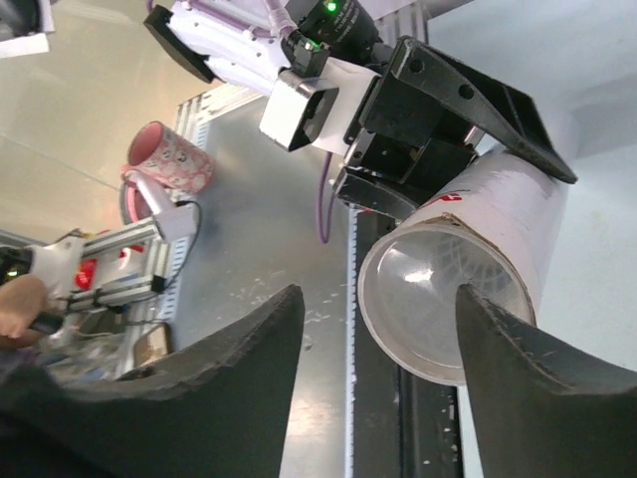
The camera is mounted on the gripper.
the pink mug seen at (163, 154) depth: 70.5 cm.
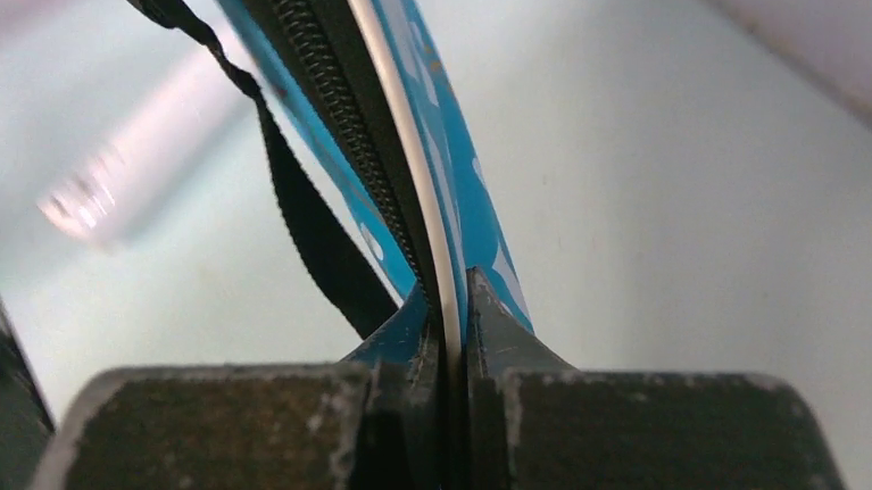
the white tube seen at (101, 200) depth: 40.8 cm.
